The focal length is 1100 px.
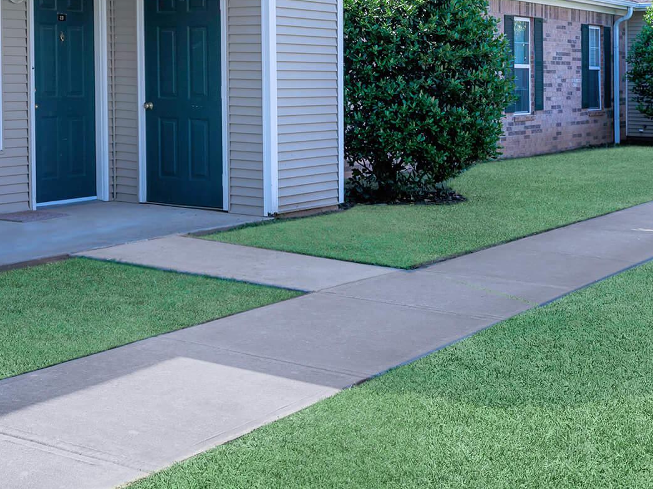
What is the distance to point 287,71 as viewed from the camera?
1048 centimetres

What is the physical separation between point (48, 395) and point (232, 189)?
5.88 meters

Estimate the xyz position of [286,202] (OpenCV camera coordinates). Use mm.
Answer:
(-389, -409, 10579)

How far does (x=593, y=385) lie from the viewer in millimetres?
4961

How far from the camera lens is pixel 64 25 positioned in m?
10.4

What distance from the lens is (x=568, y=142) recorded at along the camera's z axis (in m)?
20.5

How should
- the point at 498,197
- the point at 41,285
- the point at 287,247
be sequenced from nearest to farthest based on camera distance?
the point at 41,285
the point at 287,247
the point at 498,197

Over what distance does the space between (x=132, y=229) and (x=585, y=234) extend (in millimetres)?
3898

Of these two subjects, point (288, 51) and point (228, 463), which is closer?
point (228, 463)

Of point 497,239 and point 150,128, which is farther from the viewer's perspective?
point 150,128

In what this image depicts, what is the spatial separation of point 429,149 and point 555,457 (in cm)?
756

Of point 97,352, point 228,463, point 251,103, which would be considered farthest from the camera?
point 251,103

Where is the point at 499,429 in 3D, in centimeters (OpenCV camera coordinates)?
(67, 72, 437)

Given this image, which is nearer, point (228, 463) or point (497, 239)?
point (228, 463)

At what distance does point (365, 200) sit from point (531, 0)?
8.27 m

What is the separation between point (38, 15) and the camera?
1006 cm

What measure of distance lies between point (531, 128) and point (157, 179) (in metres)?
9.70

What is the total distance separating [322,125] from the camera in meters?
11.1

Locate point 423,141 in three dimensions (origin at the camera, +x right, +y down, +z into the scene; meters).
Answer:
(1.00, -1.07, 11.37)

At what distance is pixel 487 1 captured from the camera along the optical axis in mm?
15948

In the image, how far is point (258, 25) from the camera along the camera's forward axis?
10206mm

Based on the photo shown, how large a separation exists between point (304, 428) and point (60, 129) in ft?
22.6

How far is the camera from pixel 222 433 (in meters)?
4.37
